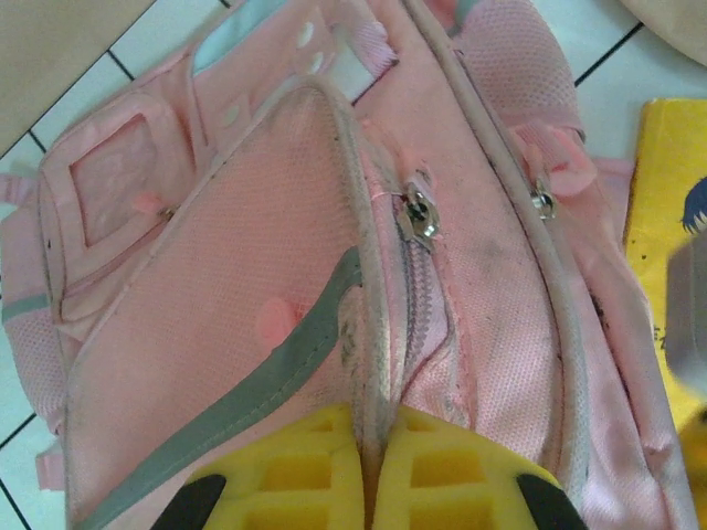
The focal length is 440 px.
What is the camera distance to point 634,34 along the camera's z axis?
295mm

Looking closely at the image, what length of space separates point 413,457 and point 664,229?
0.922 feet

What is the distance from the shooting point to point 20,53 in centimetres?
33.0

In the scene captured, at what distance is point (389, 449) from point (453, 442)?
0.44 inches

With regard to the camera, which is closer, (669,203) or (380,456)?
(380,456)

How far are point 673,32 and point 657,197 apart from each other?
0.104m

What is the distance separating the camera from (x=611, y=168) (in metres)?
0.285

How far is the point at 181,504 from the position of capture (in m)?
0.057

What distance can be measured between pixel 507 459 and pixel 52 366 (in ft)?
1.100

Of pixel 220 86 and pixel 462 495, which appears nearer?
pixel 462 495

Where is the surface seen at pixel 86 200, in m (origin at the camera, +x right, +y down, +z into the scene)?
(-0.193, -0.049, 0.316)

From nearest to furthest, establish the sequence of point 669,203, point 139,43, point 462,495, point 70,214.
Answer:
point 462,495
point 669,203
point 70,214
point 139,43

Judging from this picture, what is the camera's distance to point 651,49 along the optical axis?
0.958 ft

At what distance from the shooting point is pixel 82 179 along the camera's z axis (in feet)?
1.050

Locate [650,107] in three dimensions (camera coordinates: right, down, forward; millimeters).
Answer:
(196, -105, 283)

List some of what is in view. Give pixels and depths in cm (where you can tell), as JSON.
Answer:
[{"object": "grey reflective strip", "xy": [253, 387]}, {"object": "translucent pocket", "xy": [111, 177], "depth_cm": 31.5}, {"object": "metal zip slider", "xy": [418, 213]}]

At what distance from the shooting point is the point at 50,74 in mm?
356

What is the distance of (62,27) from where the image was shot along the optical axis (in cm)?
33.6
